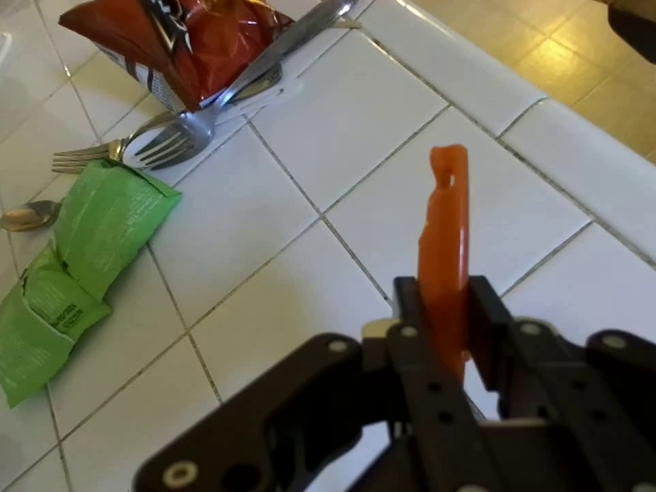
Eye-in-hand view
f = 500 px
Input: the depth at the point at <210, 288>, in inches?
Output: 13.1 inches
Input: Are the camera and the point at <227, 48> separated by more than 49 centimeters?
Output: no
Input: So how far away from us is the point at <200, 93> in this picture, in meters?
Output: 0.370 meters
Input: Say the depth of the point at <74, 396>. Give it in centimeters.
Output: 34.8 centimeters
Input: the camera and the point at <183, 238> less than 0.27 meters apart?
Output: no
